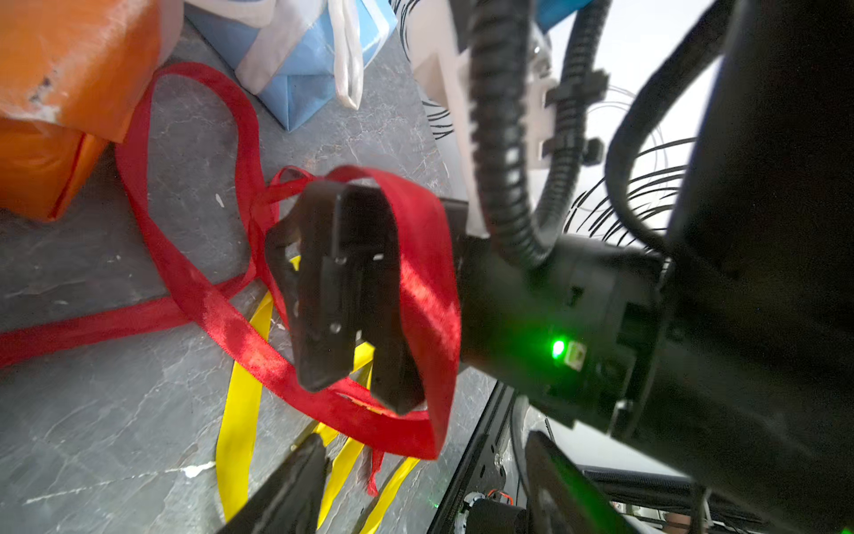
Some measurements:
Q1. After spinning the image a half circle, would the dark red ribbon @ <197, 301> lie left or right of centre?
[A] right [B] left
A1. A

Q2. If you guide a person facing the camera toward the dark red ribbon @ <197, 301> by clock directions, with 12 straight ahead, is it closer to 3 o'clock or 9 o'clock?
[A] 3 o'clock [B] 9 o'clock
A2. A

